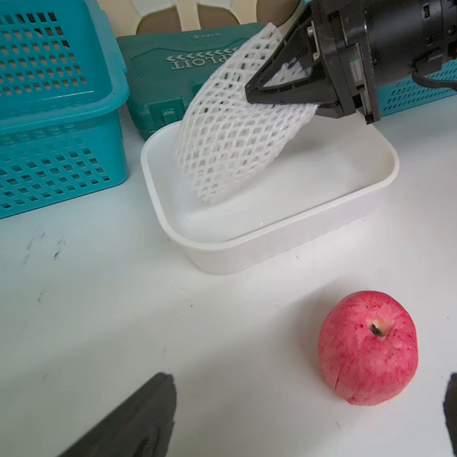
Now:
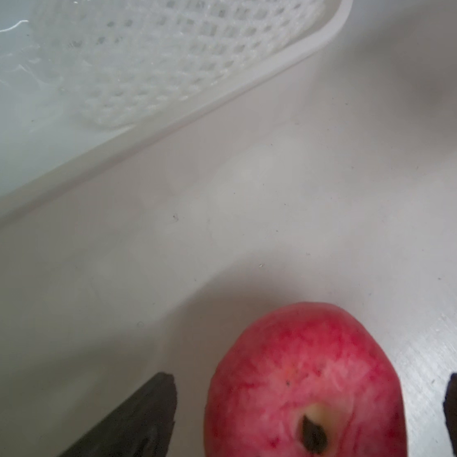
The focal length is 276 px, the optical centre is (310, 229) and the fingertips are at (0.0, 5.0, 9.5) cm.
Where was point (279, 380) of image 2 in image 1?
[363, 305]
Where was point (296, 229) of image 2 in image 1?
[361, 273]
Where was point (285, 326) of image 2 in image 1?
[365, 292]
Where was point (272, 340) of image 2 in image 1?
[360, 294]
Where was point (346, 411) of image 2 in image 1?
[390, 324]
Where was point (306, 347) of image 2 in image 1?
[375, 297]
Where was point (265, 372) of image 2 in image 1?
[358, 301]
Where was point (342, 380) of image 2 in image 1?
[389, 312]
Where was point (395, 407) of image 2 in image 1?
[412, 331]
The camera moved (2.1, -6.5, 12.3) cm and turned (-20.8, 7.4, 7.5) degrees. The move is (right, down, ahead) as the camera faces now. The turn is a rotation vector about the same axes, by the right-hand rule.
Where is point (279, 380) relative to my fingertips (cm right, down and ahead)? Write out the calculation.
Same point in image 1: (363, 305)
Lens distortion: small
Corrected for the turn = (363, 305) rotated by (20.8, -7.4, -7.5) degrees = (328, 198)
Parallax in y = 198 - 380 = -182 px
Pixels from centre = 198 - 229 = -31 px
Depth = (focal length * move down - pixels from centre * move ahead) / parallax = (276 * (-6.5) - (-31) * 12.3) / (-182) = (-1794 - (-381.3)) / (-182) = -1412.7 / (-182) = 7.8 cm
Right of the camera ~ -0.9 cm
Down from the camera ~ 4.0 cm
Offset = (right, down, depth) - fingertips = (-0.9, 4.0, 7.8) - (0.0, 5.0, 9.5) = (-0.9, -1.0, -1.7) cm
Between the fingers? maybe
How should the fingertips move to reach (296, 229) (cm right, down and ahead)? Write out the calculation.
Same point in image 1: (361, 273)
Lens distortion: small
Corrected for the turn = (361, 273) rotated by (20.8, -7.4, -7.5) degrees = (324, 167)
Parallax in y = 167 - 229 = -62 px
Pixels from centre = 167 - 229 = -62 px
Depth = (focal length * move down - pixels from centre * move ahead) / parallax = (276 * (-6.5) - (-62) * 12.3) / (-62) = (-1794 - (-762.6)) / (-62) = -1031.4 / (-62) = 16.6 cm
Right of the camera = (x - centre x) * depth / focal length = (296 - 310) * 16.6 / 276 = -0.8 cm
Down from the camera = (y - centre y) * depth / focal length = (229 - 229) * 16.6 / 276 = 0.0 cm
Offset = (right, down, depth) - fingertips = (-0.8, 0.0, 16.6) - (0.0, 5.0, 9.5) = (-0.8, -5.0, 7.1) cm
Between the fingers? no
